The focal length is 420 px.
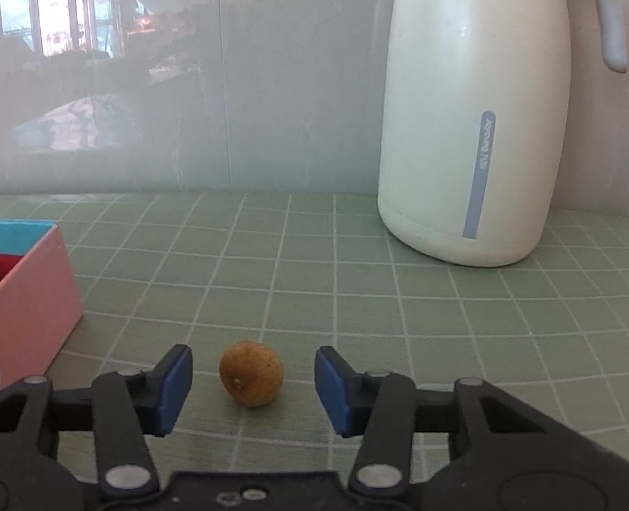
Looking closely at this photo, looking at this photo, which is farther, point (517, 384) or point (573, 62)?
point (573, 62)

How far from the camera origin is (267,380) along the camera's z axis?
0.164m

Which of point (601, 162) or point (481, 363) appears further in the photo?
point (601, 162)

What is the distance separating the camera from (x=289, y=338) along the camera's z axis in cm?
21.2

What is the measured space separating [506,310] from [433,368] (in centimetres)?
7.2

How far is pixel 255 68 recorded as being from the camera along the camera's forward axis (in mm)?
345

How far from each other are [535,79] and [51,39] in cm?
42.2

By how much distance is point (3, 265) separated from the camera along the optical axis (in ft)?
0.657

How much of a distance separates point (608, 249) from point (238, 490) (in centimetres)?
35.9

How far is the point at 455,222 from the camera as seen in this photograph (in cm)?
25.6

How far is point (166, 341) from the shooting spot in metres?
0.205

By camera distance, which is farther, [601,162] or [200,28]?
[601,162]

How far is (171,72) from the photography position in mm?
348

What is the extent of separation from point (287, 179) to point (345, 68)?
11.7cm

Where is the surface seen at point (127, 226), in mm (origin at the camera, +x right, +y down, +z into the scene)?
(-144, -23, 309)

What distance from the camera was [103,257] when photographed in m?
0.269

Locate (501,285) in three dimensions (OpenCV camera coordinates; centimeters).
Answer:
(12.1, 1.9, 25.6)

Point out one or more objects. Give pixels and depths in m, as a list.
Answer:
- small round brown fruit [251, 374]: 0.163 m
- cream thermos jug [477, 94]: 0.219 m
- red-lined box [36, 300]: 0.166 m
